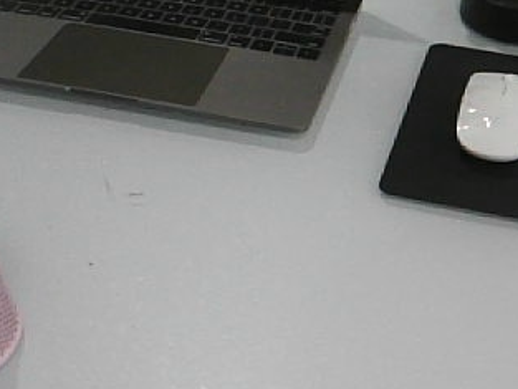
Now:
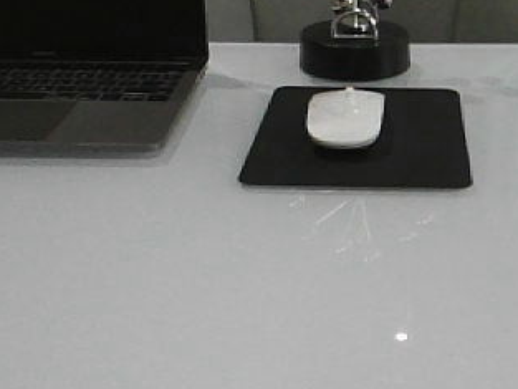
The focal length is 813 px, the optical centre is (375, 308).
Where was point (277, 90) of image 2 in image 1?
[431, 48]
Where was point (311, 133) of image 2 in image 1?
[461, 137]
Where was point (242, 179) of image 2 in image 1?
[382, 185]
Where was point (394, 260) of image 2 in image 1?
out of view
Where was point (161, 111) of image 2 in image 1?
[310, 75]
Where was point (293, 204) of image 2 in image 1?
[431, 229]
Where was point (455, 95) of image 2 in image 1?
out of view
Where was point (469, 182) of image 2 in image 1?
out of view
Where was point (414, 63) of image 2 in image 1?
out of view
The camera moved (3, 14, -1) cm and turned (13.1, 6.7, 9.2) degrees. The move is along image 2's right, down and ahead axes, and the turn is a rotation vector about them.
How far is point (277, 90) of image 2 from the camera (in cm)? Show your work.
Same point in image 1: (431, 48)
Lens distortion: small
With the camera's turn undone = (431, 48) rotated by (-13.1, -6.7, -9.2) degrees = (310, 244)
Shift in y = 244 - 90 = 154 px
Pixels from centre = 244 - 308 = -64 px
Depth = (focal length * move down - pixels from centre * move ahead) / shift = (813 * 14 - (-64) * (-1)) / 154 = (11382 - 64) / 154 = 11318 / 154 = 73.5 cm
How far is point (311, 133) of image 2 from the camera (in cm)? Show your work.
Same point in image 1: (461, 137)
Lens distortion: small
With the camera's turn undone = (461, 137) rotated by (-13.1, -6.7, -9.2) degrees = (352, 321)
Shift in y = 321 - 133 = 188 px
Pixels from centre = 321 - 308 = 13 px
Depth = (focal length * move down - pixels from centre * move ahead) / shift = (813 * 14 - 13 * (-1)) / 188 = (11382 - (-13)) / 188 = 11395 / 188 = 60.6 cm
